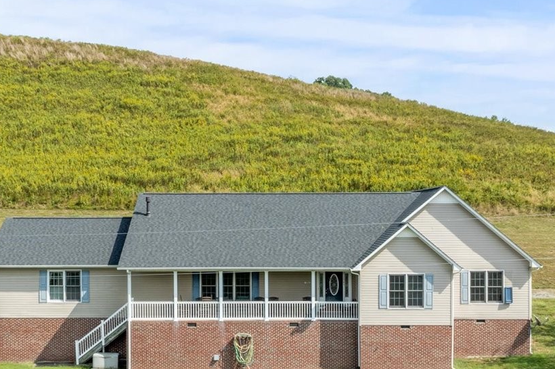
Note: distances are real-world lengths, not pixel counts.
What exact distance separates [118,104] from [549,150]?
3516 centimetres

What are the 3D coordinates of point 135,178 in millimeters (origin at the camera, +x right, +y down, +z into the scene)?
(-9273, -321, 54828)

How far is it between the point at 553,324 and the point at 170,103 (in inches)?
1797

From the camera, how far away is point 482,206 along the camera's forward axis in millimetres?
52766

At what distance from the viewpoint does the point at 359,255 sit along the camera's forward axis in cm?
2903

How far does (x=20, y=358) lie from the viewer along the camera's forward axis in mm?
28971

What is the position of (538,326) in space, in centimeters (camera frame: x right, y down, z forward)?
(1018, 558, 3253)

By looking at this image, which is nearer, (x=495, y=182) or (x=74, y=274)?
(x=74, y=274)

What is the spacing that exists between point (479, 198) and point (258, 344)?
29298 millimetres

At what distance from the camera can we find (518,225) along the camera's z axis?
49632 millimetres

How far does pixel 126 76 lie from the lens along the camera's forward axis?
261 ft

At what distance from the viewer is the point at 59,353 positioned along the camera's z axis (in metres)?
29.2

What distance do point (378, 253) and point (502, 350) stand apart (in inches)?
239

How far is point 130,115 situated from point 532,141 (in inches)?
1302

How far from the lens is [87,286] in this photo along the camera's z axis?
97.0ft

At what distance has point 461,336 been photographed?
97.8 feet

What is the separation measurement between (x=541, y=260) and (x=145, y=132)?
3323 centimetres

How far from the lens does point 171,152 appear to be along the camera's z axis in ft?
198

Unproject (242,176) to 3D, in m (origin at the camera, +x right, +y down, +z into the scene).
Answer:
(-2.36, -0.45, 56.53)
